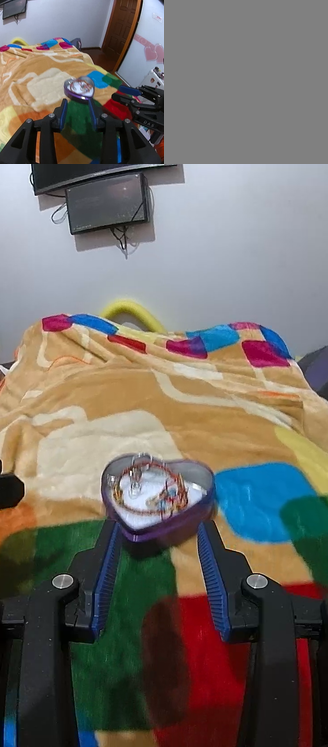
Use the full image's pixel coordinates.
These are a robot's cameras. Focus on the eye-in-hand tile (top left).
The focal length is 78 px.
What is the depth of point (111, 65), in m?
1.615
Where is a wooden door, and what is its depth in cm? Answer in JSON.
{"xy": [121, 27], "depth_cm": 127.7}
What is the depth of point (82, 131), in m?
0.163
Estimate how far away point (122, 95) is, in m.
0.133
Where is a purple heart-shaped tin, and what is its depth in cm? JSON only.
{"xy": [79, 95], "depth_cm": 21.2}
